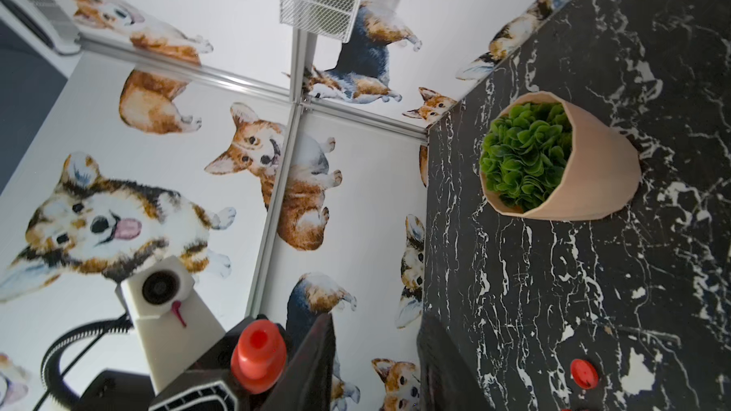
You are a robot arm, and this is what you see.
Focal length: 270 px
Which way is the potted green plant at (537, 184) from the fingertips, left or right, and how far?
Right: 17.5cm

Tell me how much farther the gripper must advance to line up with the potted green plant.
Around 20.4cm

What's the straight-line gap from fingertip to the round red cap at (583, 371)?
Around 36.3cm

